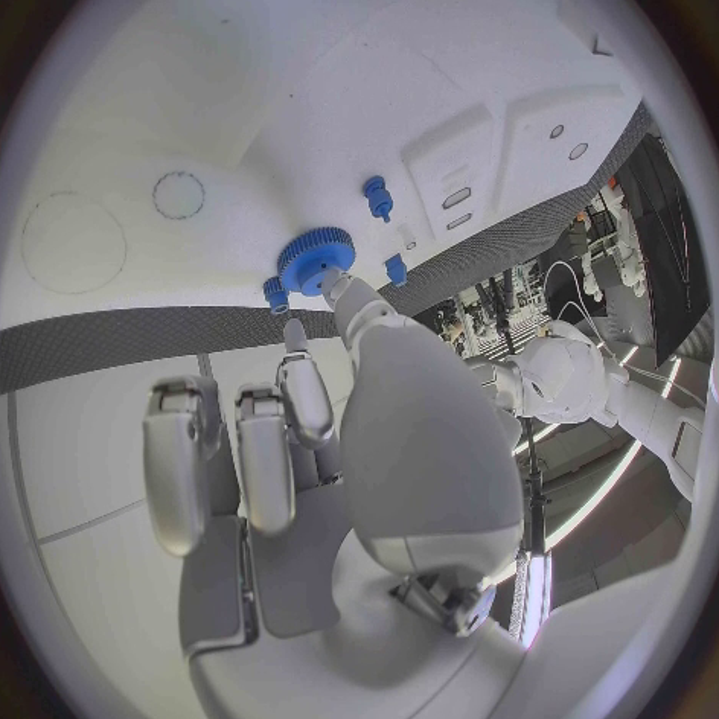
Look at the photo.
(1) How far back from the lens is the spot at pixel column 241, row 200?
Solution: Close to 8.3 cm.
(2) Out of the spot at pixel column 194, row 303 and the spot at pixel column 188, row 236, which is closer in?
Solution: Should be the spot at pixel column 188, row 236.
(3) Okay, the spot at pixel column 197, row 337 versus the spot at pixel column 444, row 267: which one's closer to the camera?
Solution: That's the spot at pixel column 197, row 337.
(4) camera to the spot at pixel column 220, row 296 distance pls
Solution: Close to 15.2 cm.
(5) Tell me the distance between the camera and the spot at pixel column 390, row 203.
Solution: Maybe 11.0 cm.
